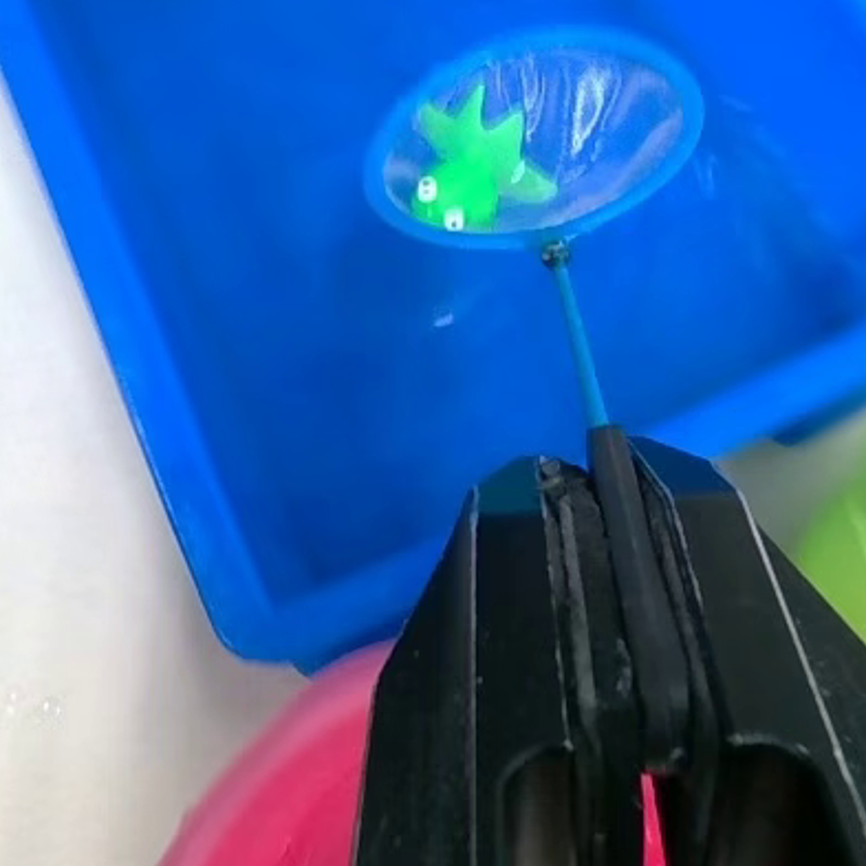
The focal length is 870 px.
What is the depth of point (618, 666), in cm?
6.2
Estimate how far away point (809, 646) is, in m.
0.061
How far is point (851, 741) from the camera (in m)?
0.056
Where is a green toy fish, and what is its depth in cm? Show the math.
Pixel: (483, 166)
Edge pixels: (443, 112), (494, 219)
Size in pixels = √((494 - 443)² + (219 - 112)²) = 119 px
True size ≈ 2.7 cm
Depth = focal length · true size / size in pixels = 870 · 2.7 / 119 = 19.7 cm
